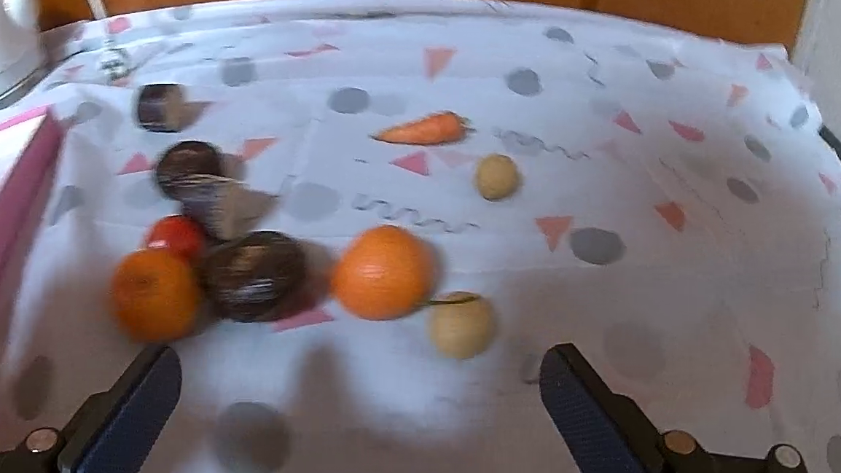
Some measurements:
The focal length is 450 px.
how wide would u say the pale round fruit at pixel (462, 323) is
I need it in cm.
2.7 cm.

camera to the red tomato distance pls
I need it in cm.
19.8 cm.

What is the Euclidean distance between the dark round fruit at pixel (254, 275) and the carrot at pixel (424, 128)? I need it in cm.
15.9 cm.

